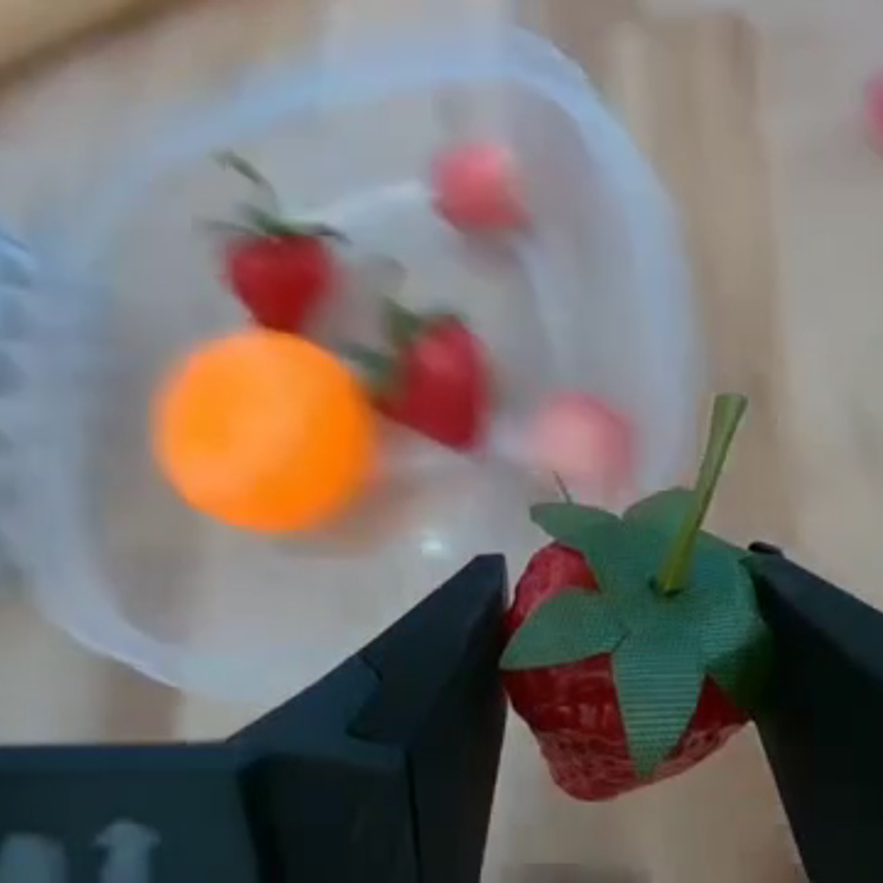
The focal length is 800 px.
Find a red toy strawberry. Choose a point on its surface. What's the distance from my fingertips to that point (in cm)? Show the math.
Where the fingertips would meet: at (620, 588), depth ~ 11.0 cm
Red toy strawberry: at (629, 663), depth ~ 8.1 cm
Forward = object depth - fingertip depth = 8.1 - 11.0 = -2.9 cm
Right of the fingertips ~ -0.2 cm
Down from the fingertips ~ 0.3 cm
Total distance = sqrt(forward**2 + right**2 + down**2) = sqrt((-2.9)**2 + (-0.2)**2 + 0.3**2) = 2.9 cm
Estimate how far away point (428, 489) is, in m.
0.229
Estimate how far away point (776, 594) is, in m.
0.090
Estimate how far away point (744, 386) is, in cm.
22.6
